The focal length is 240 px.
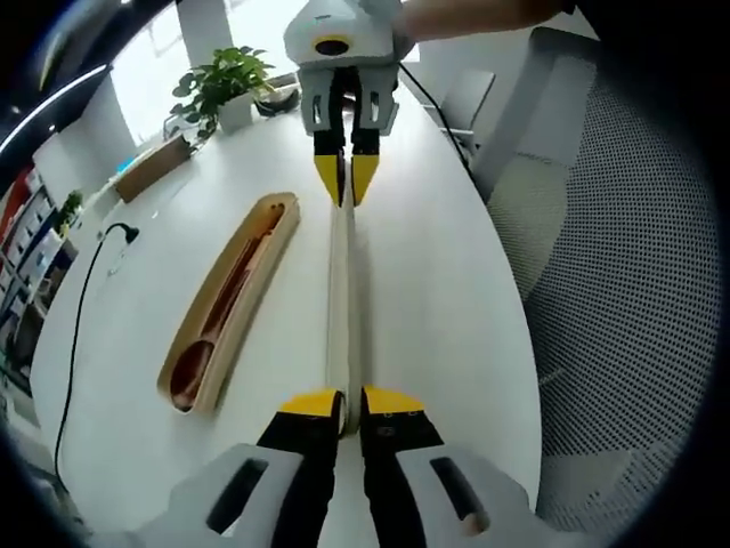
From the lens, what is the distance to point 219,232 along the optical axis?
271 mm

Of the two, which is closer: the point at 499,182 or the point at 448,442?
the point at 448,442

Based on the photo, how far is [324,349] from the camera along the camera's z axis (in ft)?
0.53

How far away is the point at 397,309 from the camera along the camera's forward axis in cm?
17.5

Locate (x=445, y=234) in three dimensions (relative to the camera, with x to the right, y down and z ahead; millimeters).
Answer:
(84, -41, 218)

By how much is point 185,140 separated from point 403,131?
69.9 centimetres

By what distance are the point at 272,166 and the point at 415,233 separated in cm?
29.9

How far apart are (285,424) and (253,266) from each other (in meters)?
0.16

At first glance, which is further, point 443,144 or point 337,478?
point 443,144

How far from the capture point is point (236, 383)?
15.0 centimetres

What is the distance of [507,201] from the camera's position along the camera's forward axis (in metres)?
0.23

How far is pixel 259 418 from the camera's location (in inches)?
5.25

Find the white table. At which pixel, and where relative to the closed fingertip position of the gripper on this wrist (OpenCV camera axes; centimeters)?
[434, 285], offset (6.3, -4.4, 6.0)

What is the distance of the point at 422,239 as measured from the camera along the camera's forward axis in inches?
8.57

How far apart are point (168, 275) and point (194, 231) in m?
0.08

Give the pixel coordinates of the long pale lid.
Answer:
(339, 308)

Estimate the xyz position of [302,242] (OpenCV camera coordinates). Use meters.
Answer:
(-0.054, -0.034, 0.234)

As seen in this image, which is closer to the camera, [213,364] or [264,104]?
[213,364]

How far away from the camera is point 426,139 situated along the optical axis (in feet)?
1.24
